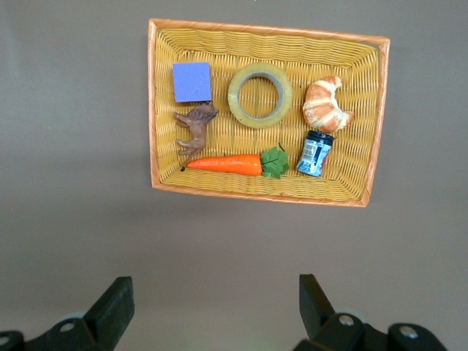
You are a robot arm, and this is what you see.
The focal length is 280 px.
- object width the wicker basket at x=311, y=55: 39.1 centimeters.
